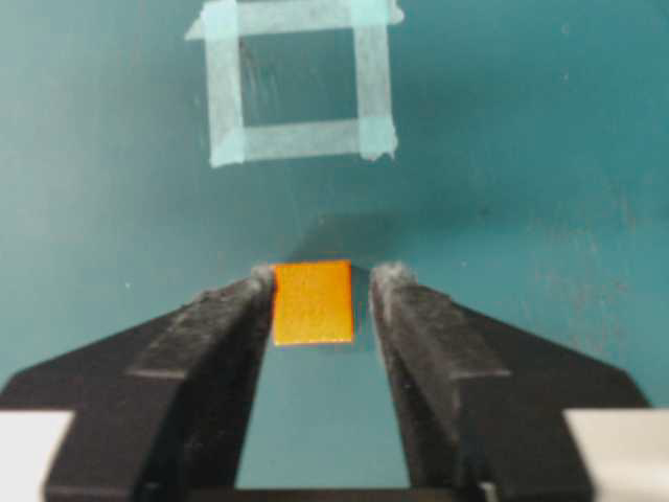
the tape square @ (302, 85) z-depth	0.24m
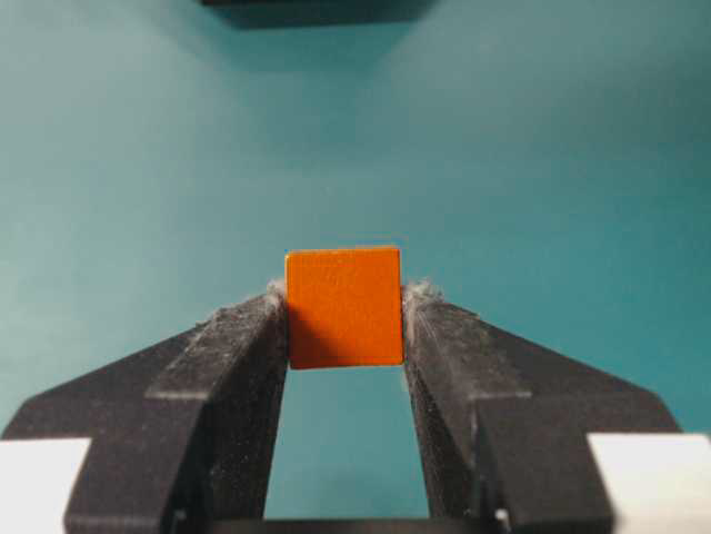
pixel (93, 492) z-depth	0.07m
